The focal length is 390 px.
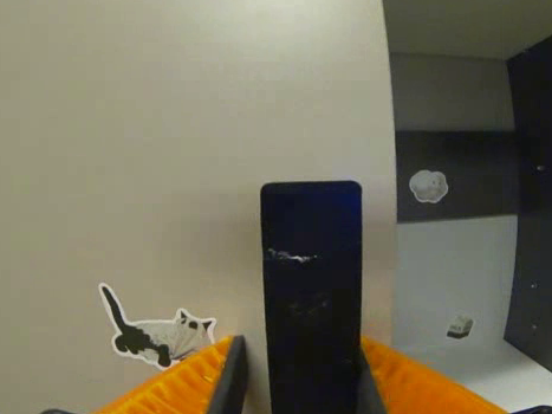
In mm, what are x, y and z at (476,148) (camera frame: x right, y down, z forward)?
(254, -79, 424)

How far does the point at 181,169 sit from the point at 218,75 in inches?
1.76

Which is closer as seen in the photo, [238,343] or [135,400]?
[135,400]

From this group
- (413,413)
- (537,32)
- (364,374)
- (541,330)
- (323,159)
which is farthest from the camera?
(541,330)

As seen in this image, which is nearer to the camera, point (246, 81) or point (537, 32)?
point (246, 81)

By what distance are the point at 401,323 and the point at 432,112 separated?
315 millimetres

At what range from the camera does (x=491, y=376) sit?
364 mm

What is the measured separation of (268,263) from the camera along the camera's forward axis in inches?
4.32

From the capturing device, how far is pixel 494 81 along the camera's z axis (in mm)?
410

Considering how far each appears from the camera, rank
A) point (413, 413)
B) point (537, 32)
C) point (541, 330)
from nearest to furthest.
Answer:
point (413, 413) → point (537, 32) → point (541, 330)

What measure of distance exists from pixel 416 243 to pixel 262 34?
1.266 ft

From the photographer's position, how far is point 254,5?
5.34 inches

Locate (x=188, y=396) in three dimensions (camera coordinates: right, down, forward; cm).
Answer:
(-2.7, 6.7, 10.2)

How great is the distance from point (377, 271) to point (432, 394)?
0.060 meters

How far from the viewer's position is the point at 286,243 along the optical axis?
0.108 m

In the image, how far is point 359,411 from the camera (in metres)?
0.109

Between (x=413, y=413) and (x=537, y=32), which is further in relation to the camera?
(x=537, y=32)

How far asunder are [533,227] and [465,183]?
11.3 cm

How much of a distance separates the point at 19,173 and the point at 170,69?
90 mm

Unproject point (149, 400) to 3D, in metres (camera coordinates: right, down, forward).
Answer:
(-0.038, 0.067, 0.097)

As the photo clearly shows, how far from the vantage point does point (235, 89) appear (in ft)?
0.457

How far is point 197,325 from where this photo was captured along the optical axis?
0.494 ft

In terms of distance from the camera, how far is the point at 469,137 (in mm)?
423
